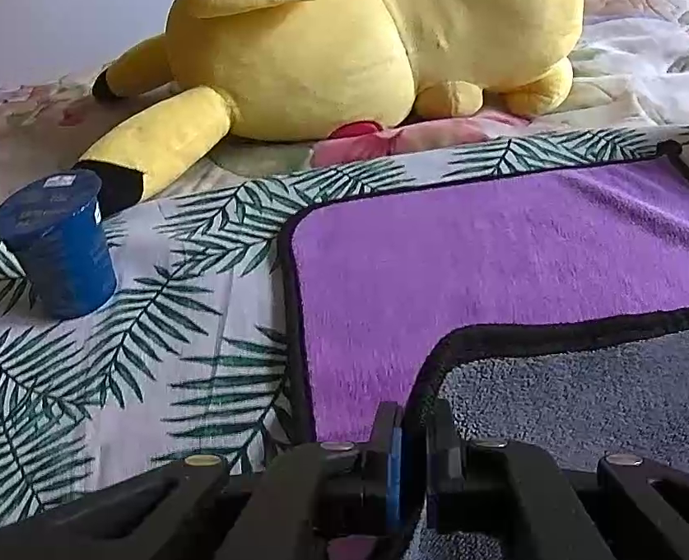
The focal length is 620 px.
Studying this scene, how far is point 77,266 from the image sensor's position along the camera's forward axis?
0.314 m

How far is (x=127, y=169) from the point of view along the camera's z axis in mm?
414

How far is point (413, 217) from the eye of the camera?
363 mm

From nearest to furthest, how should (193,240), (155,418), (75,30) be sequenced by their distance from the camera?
(155,418) < (193,240) < (75,30)

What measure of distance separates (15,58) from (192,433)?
152.3 cm

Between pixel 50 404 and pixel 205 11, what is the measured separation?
29.7 cm

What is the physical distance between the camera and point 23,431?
26.5cm

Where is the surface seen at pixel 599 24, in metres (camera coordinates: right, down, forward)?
(0.324, -0.335, 0.697)

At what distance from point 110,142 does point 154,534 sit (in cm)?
39.6

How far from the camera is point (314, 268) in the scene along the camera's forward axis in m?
0.333

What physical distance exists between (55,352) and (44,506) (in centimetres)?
10.0

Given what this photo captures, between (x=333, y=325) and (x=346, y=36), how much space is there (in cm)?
27.0

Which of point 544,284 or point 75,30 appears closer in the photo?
point 544,284

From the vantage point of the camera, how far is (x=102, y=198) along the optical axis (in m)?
0.406

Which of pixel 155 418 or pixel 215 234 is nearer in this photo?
pixel 155 418

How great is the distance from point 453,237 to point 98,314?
0.207m

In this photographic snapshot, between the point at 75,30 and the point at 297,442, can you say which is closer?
the point at 297,442

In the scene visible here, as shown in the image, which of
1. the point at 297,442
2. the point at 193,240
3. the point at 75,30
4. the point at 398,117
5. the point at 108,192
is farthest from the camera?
the point at 75,30

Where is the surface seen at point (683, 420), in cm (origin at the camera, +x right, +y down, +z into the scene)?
(10.6, 4.5, 16.9)

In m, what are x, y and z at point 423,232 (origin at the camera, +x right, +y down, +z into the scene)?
(0.045, -0.027, 0.349)

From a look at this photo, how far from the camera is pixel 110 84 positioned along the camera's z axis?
61.6 centimetres

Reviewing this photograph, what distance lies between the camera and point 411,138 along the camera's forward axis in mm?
488

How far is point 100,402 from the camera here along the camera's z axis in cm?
27.6
